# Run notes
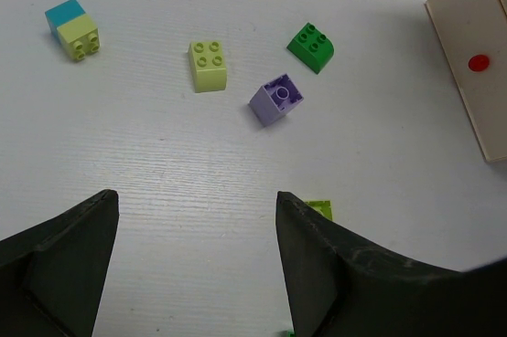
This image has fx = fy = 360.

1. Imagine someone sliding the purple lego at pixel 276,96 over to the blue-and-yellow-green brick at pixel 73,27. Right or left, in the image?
left
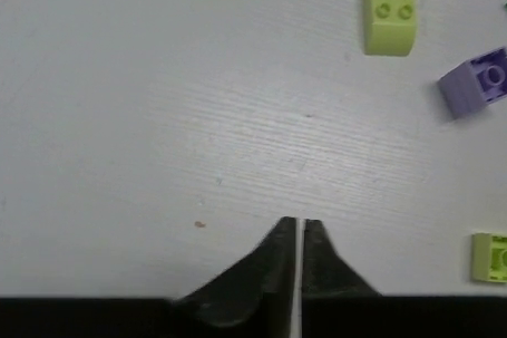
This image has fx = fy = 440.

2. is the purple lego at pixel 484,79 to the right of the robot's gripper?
Yep
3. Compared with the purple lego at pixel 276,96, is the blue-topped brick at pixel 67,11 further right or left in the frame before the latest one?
left
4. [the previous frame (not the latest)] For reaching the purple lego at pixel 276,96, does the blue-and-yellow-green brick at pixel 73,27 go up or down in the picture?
down
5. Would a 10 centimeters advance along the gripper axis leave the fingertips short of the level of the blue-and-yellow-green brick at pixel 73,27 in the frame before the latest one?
Yep
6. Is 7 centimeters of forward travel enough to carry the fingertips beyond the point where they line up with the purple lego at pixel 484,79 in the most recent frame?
Nope
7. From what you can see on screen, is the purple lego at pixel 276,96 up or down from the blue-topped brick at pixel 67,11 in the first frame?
down
